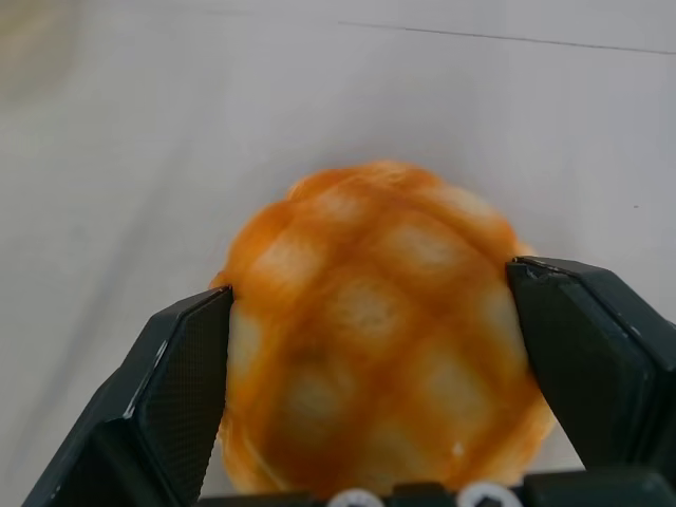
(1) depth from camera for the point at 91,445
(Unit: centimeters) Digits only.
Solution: 5.6
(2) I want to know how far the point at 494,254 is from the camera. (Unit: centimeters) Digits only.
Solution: 9.3
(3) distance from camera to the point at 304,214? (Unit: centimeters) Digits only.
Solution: 9.5
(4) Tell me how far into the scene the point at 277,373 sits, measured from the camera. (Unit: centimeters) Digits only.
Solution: 8.1
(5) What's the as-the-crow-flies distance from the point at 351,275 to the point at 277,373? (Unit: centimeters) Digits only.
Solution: 2.4
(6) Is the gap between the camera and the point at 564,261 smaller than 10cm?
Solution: yes
